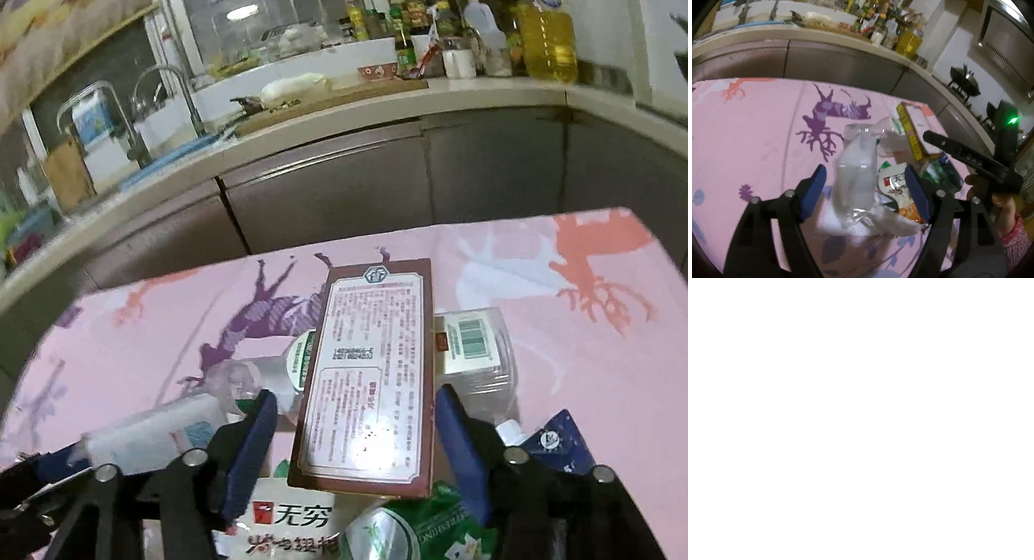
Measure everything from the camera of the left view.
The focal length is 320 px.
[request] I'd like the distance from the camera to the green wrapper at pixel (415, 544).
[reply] 9.6 centimetres
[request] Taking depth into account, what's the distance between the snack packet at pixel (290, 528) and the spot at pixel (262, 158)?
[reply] 53.5 centimetres
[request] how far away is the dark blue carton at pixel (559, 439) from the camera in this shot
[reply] 11.0 centimetres
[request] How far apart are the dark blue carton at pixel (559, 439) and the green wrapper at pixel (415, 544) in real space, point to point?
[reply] 8.1 centimetres
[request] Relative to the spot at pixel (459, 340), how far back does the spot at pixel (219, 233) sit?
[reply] 42.5 centimetres
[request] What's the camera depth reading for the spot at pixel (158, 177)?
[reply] 50.2 centimetres
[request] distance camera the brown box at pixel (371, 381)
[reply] 12.9 centimetres
